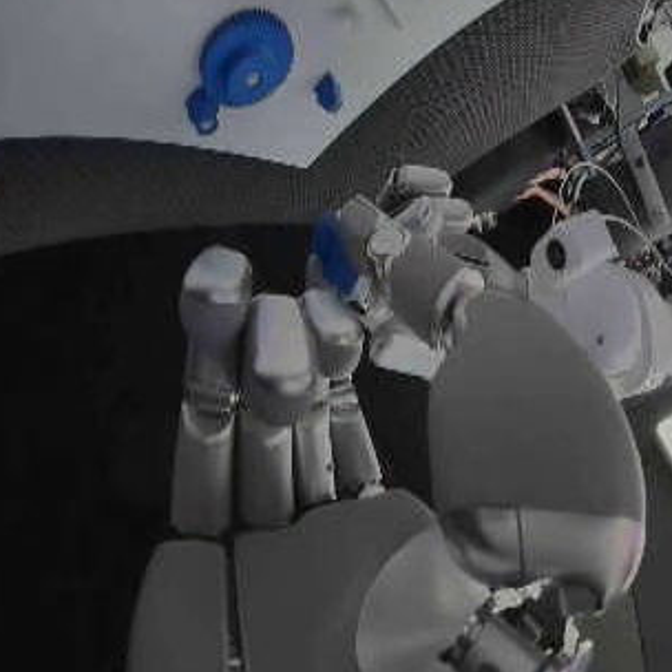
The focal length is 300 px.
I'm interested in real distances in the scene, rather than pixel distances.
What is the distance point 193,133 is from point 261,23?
0.307 ft

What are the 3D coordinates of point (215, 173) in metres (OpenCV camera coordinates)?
(-0.118, -0.122, 0.259)

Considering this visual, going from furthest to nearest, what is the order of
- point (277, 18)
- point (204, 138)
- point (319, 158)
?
point (319, 158) > point (204, 138) > point (277, 18)

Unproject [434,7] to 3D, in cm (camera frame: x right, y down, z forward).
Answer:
(6.8, -20.4, 16.6)

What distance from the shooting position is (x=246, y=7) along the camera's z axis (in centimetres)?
12.6

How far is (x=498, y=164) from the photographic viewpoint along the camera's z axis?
1.146 metres

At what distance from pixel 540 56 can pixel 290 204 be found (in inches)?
15.01

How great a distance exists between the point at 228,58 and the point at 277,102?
0.248 feet

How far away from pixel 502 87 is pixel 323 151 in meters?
0.266

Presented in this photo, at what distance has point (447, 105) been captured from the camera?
0.320 metres

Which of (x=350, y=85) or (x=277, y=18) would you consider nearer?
(x=277, y=18)

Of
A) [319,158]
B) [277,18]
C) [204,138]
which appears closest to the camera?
[277,18]

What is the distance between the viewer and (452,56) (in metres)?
0.232

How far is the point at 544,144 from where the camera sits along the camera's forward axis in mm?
964

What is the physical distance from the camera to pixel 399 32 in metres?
0.185

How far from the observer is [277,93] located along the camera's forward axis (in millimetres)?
202

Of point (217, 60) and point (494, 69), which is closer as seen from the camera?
point (217, 60)

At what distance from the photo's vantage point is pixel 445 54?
0.226 meters

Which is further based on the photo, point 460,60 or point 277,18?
point 460,60

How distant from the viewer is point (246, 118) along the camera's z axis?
21.1 centimetres

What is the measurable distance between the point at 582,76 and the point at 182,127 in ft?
1.988

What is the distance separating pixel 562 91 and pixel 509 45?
277mm

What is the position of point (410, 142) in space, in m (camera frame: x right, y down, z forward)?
(0.102, -0.225, 0.386)
